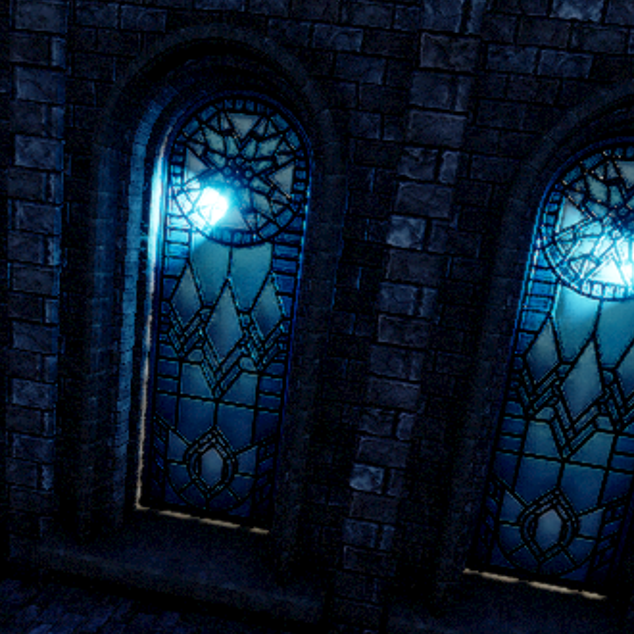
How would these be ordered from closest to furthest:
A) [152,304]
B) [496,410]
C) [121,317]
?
1. [496,410]
2. [121,317]
3. [152,304]

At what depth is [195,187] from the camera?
520 cm

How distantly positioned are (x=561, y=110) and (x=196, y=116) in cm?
278

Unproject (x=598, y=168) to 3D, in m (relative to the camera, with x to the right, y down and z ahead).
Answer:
(2.13, -1.11, 4.67)

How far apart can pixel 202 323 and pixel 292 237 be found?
1.09 metres

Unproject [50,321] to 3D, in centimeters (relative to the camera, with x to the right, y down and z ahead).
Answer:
(-216, 5, 508)

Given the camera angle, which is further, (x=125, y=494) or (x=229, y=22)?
(x=125, y=494)

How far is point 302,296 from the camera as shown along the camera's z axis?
4718 mm

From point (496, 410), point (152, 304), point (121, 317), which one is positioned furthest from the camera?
point (152, 304)

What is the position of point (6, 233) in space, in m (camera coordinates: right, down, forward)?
(-2.50, -0.66, 5.11)

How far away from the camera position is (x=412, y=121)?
441 cm

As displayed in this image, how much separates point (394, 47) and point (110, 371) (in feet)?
10.8

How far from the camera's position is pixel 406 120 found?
4.42m

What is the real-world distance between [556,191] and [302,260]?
6.72 feet

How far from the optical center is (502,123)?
4.37 meters

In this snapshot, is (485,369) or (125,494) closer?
(485,369)

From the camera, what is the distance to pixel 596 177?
4.68 metres

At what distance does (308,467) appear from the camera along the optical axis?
15.8 ft

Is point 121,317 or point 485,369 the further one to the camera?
point 121,317

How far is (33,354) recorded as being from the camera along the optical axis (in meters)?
5.15

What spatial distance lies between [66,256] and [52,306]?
0.42m

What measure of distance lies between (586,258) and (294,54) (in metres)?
2.67

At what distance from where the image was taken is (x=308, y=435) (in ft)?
15.3
